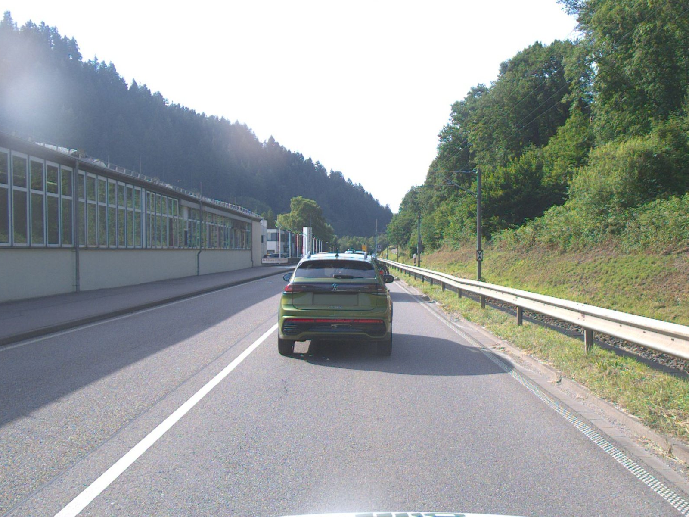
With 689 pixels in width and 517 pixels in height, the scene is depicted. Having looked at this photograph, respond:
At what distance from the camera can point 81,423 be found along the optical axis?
20.9 feet

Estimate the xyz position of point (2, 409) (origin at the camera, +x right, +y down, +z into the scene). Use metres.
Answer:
(-3.32, 1.40, 6.91)

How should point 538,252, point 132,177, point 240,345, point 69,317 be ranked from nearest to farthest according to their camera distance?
point 240,345
point 69,317
point 132,177
point 538,252

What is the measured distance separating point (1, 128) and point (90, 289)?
6597 millimetres

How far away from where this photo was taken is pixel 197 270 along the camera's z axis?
39534 mm

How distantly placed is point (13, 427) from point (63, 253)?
16532mm

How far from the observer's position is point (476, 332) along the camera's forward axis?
13.9 meters

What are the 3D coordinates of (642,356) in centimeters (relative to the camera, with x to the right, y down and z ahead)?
(411, 128, 944)

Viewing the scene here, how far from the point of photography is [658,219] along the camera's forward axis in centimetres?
3289

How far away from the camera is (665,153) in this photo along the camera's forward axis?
39.1 metres

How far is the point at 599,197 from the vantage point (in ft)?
131

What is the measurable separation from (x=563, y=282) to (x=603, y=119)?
1145 inches

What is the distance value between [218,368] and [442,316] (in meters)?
9.10

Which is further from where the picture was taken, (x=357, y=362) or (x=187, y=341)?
(x=187, y=341)

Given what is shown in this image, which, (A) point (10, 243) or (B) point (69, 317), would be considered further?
(A) point (10, 243)

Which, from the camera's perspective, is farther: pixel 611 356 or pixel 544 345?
pixel 544 345

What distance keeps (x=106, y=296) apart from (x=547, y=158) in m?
62.0

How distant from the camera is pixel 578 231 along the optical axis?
4492cm

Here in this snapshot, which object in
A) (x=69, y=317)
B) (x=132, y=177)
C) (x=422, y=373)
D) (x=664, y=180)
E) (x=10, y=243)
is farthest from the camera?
(x=664, y=180)

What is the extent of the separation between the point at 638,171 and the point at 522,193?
101ft

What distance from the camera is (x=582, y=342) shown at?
33.9ft

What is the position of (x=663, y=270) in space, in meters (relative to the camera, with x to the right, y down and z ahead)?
(12.69, 0.45, 27.20)

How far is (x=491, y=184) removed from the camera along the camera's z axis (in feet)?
239
